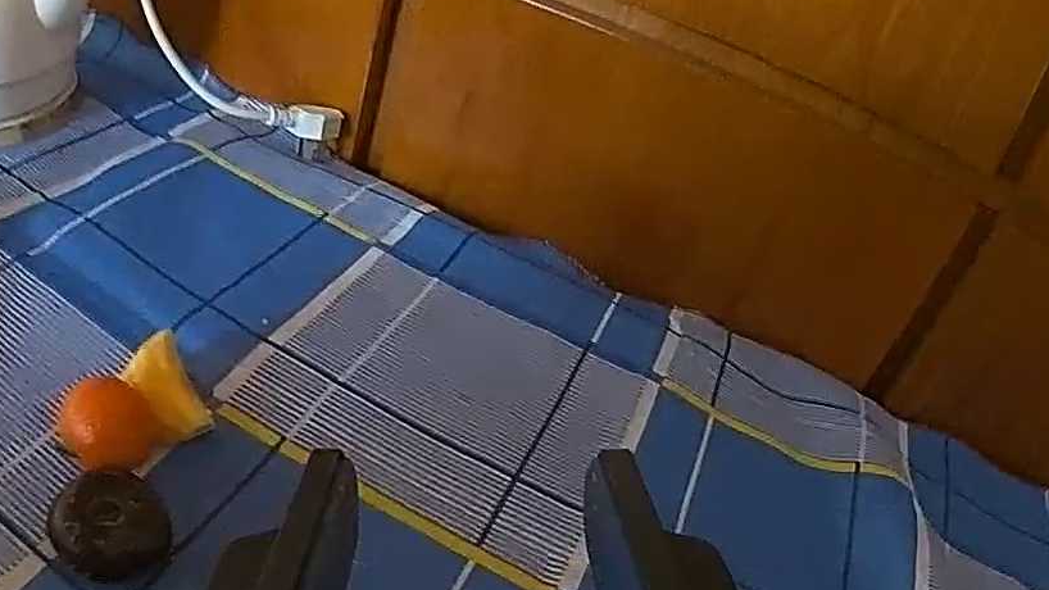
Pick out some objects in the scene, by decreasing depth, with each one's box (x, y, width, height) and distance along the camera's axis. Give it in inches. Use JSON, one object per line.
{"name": "orange fruit", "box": [54, 376, 113, 93], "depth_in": 10.6}
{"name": "dark brown mushroom", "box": [46, 469, 126, 113], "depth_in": 9.6}

